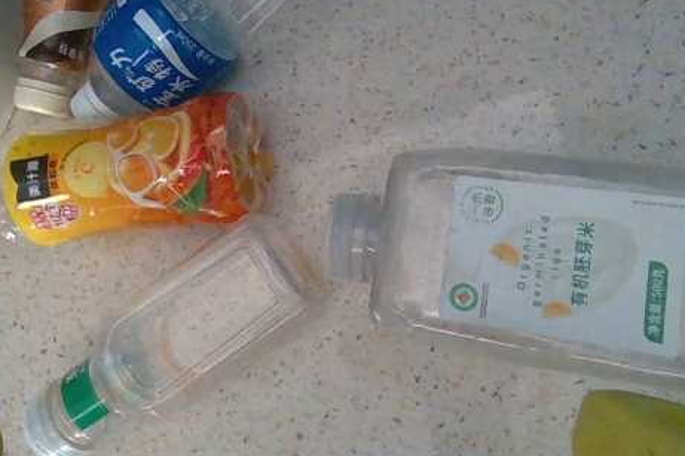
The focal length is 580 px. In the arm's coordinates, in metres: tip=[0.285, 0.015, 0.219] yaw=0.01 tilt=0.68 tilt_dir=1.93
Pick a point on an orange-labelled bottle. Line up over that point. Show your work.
Orange-labelled bottle: at (125, 184)
Where the gripper would land: (393, 342)
Offset right in the image: about -0.117 m
Offset up in the image: about 0.075 m
Image right, in the arm's axes = (cos(yaw), sin(yaw)) = (cos(0.01), sin(0.01)) = (1.000, 0.010)
Image up, in the arm's axes = (-sin(yaw), cos(yaw)) = (-0.010, 1.000)
Move = offset right * image right + offset up * image up = -0.117 * (1.000, 0.010) + 0.075 * (-0.010, 1.000) = (-0.118, 0.074) m
Target = tip + move = (0.285, 0.015) + (-0.118, 0.074) = (0.167, 0.089) m
Length of the move = sqrt((-0.118)^2 + 0.074^2) = 0.139 m
Lined up before moving (within 0.02 m)? 0.139 >= 0.02, so no
